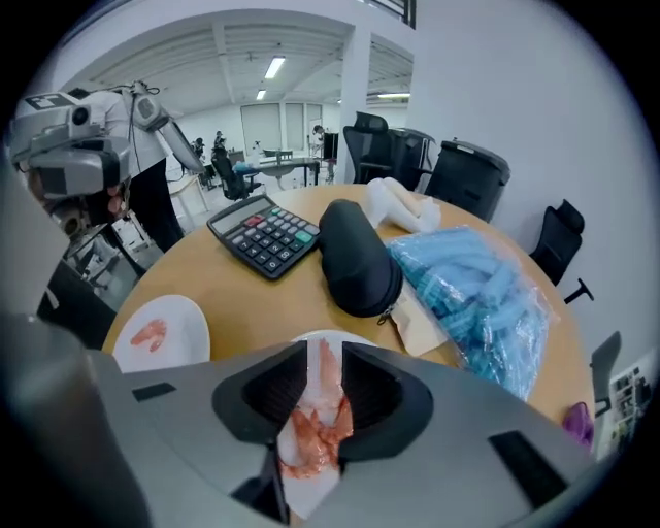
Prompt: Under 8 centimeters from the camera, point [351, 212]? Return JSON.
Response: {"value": false}

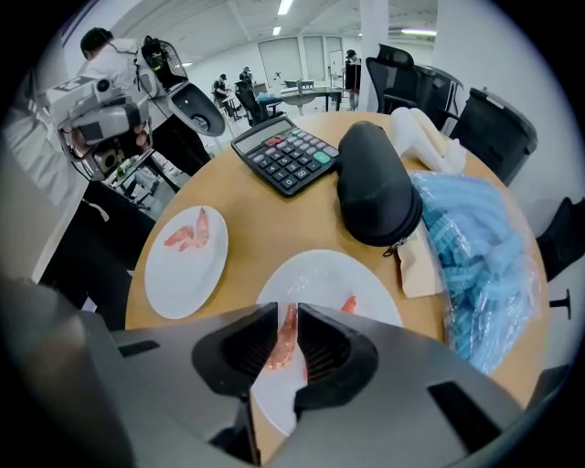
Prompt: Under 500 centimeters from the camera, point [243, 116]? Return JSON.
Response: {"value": true}

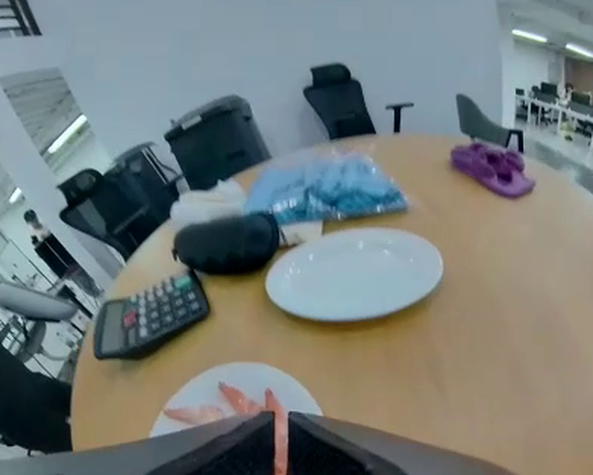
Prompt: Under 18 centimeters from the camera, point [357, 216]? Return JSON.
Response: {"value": false}

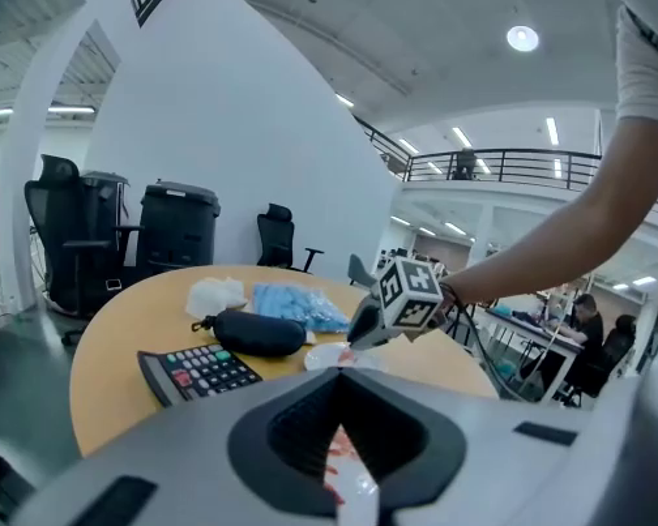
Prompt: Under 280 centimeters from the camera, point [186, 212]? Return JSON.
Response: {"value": true}

